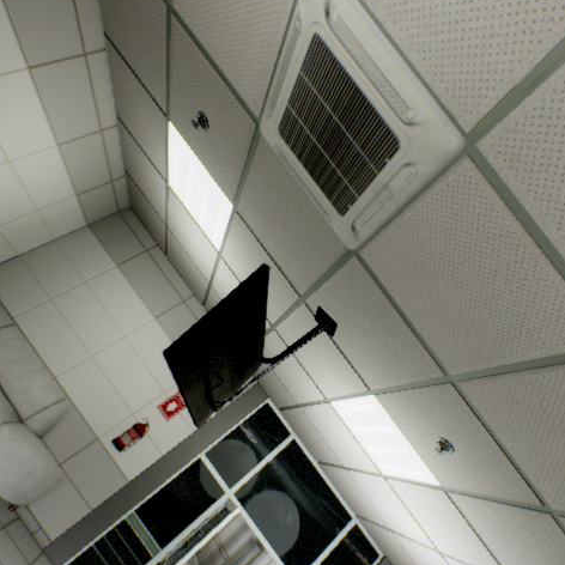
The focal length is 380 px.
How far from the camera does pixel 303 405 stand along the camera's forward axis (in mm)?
4851

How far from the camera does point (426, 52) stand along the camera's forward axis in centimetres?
148

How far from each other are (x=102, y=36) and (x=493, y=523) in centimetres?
530

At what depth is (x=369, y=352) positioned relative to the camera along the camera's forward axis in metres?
2.89

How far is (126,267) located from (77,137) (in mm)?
2064

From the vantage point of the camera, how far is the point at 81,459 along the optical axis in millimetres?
5014

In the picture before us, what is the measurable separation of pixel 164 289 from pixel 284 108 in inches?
176

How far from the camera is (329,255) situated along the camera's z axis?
2.65m

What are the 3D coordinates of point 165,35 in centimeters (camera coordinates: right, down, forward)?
(-81, -173, 289)

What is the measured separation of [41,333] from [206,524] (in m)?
3.44

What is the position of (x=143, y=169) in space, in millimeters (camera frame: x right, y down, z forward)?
(-1673, -1351, 4875)

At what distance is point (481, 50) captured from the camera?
1.32 m

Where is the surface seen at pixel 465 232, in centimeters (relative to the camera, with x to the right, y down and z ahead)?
(83, -22, 171)

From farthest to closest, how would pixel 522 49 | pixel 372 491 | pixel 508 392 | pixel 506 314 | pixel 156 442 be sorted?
pixel 156 442 → pixel 372 491 → pixel 508 392 → pixel 506 314 → pixel 522 49

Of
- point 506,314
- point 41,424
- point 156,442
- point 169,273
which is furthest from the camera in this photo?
point 169,273

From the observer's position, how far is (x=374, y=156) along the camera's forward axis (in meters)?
1.84

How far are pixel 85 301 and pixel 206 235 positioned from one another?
8.43 feet

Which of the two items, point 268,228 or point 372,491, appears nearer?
point 268,228

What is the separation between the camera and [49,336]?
5.44 metres

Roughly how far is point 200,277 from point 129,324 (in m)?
1.38

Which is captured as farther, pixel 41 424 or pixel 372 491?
pixel 41 424

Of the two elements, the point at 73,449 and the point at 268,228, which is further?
the point at 73,449

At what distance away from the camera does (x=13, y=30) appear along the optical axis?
3.27 meters
